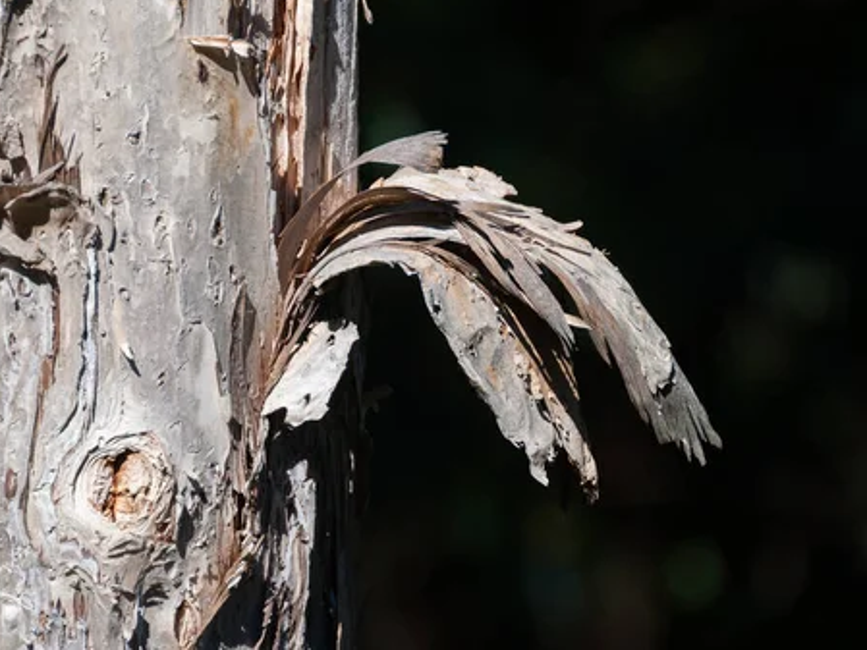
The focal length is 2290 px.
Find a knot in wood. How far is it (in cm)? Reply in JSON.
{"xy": [130, 485], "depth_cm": 107.8}
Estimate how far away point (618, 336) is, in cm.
114.8
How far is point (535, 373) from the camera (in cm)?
114.6
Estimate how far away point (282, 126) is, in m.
1.147
